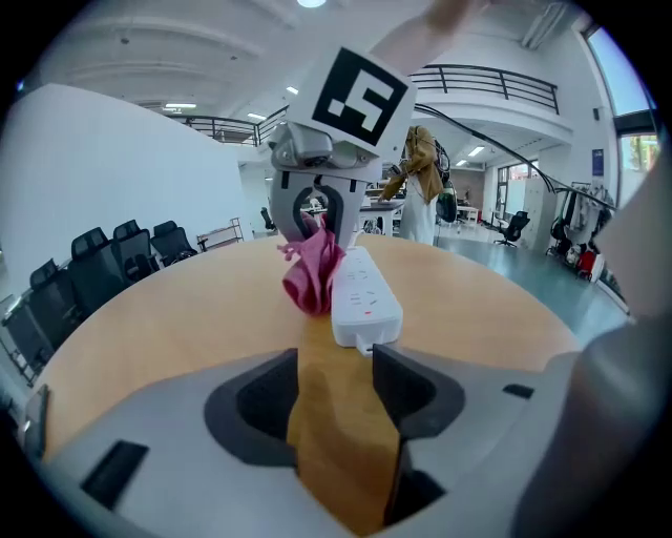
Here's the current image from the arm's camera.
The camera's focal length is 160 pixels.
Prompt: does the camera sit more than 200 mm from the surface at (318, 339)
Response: No

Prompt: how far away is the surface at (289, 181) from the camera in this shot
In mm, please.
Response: Approximately 128 mm

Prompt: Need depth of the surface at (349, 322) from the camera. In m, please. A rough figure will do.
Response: Approximately 0.12 m

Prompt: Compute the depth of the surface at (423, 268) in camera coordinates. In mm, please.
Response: Approximately 247 mm

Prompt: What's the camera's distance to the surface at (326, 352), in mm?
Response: Approximately 125 mm

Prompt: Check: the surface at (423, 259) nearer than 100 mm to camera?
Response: No

